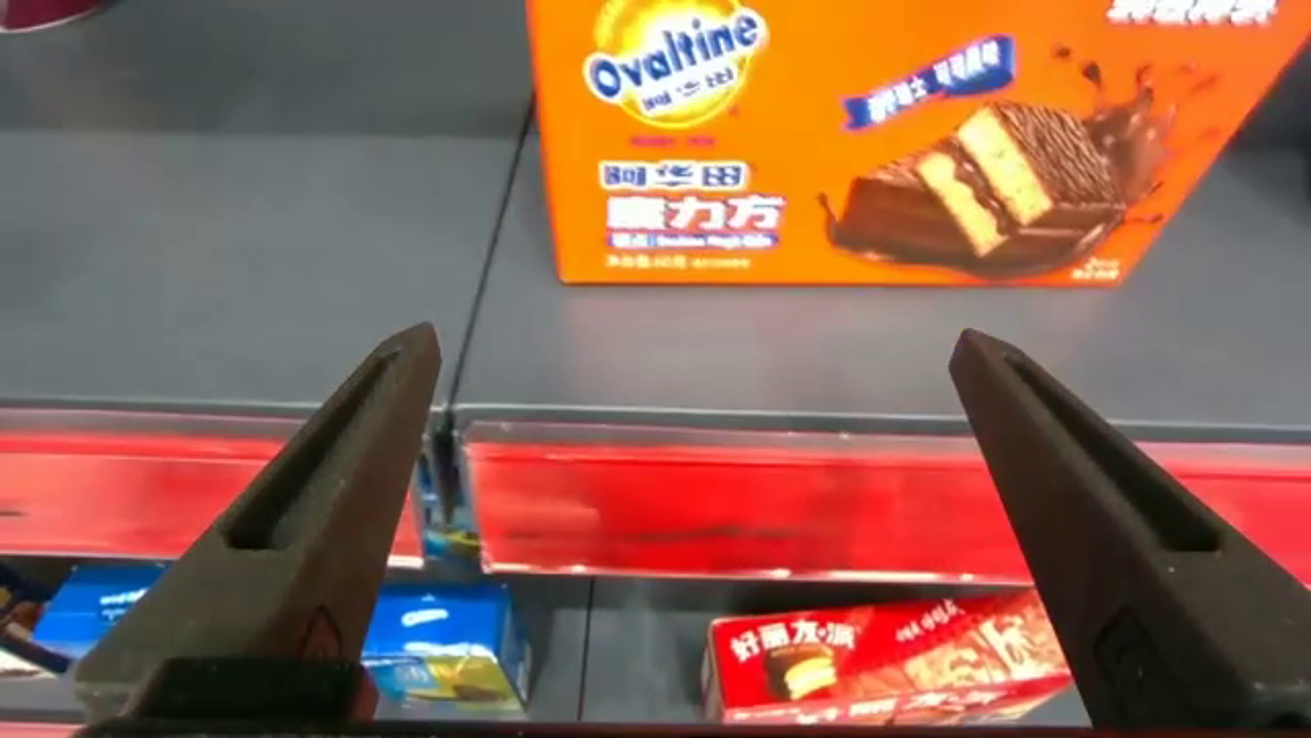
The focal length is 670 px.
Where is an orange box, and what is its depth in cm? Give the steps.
Position in the image: (830, 142)
Edge pixels: (543, 142), (1223, 142)
Apparent span = 1223 - 543 = 680 px
True span ≈ 17.5 cm
Depth = focal length * true span / apparent span = 670 * 17.5 / 680 = 17.2 cm
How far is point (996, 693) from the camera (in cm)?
40.9
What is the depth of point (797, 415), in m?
0.18
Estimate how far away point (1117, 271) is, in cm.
20.4
